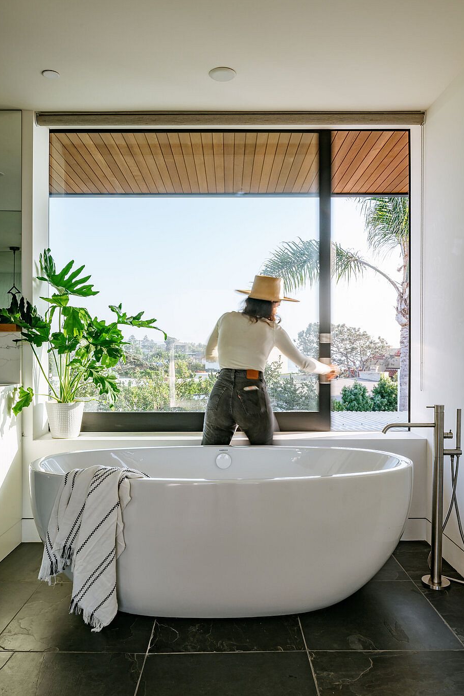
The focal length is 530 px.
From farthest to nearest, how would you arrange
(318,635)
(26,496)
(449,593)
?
(26,496), (449,593), (318,635)

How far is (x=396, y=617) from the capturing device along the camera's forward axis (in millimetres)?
2133

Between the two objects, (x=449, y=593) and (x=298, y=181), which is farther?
(x=298, y=181)

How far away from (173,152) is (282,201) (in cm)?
76

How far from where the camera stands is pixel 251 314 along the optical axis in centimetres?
302

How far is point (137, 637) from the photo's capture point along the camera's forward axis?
1967mm

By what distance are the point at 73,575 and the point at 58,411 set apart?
3.96 ft

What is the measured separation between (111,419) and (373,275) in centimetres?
190

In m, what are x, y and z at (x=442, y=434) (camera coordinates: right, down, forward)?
(0.99, 0.41, 2.52)

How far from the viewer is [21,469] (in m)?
3.01

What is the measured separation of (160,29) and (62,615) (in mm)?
2514

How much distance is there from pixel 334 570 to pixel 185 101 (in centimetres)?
253

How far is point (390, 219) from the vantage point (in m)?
3.44

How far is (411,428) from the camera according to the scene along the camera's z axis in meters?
3.31

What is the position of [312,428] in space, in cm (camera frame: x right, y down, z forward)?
(51, 51, 335)

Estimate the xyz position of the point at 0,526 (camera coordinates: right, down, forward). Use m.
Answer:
(-1.21, 0.93, 2.73)

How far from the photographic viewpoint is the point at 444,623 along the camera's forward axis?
82.6 inches

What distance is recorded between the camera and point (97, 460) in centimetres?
263

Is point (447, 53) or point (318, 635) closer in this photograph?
point (318, 635)

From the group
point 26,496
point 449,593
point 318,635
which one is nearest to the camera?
point 318,635

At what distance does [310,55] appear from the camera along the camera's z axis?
8.37ft

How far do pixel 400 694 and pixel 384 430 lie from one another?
108 centimetres
